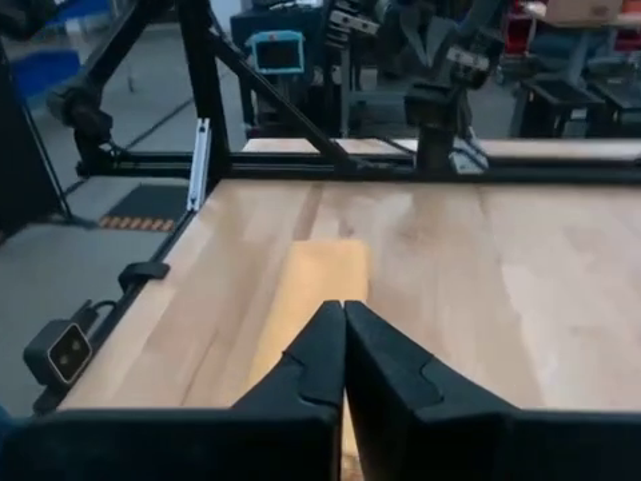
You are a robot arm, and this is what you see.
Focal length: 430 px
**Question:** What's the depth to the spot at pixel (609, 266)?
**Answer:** 512 millimeters.

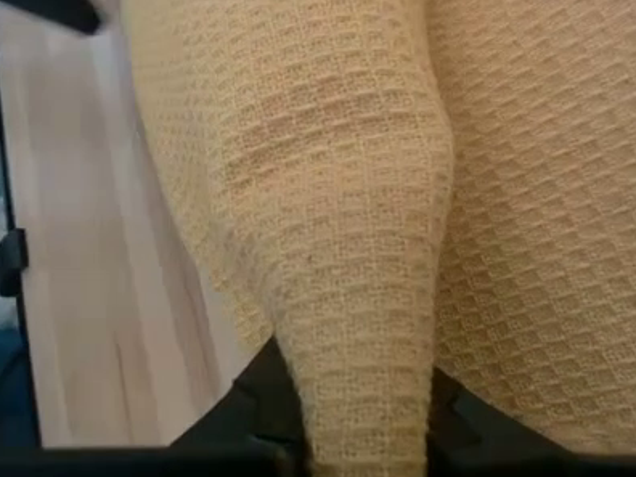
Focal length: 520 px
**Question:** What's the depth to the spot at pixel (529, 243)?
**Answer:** 106 millimeters.

